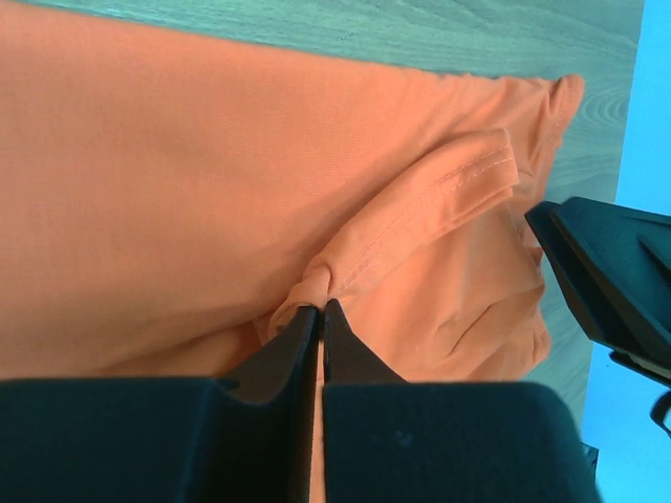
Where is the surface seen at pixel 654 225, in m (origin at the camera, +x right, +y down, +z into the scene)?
(0.130, -0.013, 0.167)

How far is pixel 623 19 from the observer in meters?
0.334

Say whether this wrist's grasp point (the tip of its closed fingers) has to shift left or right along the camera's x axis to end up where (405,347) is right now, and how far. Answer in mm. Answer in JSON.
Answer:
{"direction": "right", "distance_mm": 38}

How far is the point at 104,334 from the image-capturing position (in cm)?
11.6

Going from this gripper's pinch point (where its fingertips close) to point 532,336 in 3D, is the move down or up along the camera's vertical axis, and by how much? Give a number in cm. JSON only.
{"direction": "down", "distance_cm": 3.9}

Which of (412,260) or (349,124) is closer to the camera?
(349,124)

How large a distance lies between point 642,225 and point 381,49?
13.1 centimetres

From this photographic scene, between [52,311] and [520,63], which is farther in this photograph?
[520,63]

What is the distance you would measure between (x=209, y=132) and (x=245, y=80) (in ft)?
0.071

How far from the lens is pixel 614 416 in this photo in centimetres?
48.6

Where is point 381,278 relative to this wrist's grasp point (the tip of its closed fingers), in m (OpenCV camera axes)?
(0.024, -0.010, 0.025)

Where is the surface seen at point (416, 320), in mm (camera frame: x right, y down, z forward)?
(37, 30, 196)

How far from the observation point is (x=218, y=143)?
0.129m

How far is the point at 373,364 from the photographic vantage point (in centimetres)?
8.7

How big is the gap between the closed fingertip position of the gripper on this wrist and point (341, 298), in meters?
0.014

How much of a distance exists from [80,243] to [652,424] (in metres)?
0.584

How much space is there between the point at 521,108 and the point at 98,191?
212mm

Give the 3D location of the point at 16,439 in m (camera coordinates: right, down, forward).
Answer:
(-0.024, 0.014, 0.031)

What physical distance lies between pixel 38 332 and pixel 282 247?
0.077m

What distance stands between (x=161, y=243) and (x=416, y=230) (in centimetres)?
10.6

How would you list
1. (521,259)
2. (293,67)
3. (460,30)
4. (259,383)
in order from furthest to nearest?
1. (521,259)
2. (460,30)
3. (293,67)
4. (259,383)

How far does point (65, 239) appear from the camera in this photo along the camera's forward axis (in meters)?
0.107

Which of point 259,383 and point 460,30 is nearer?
point 259,383

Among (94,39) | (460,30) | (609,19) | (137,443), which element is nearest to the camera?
(137,443)

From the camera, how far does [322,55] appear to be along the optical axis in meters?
0.153

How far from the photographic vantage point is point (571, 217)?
170mm

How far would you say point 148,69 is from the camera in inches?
4.43
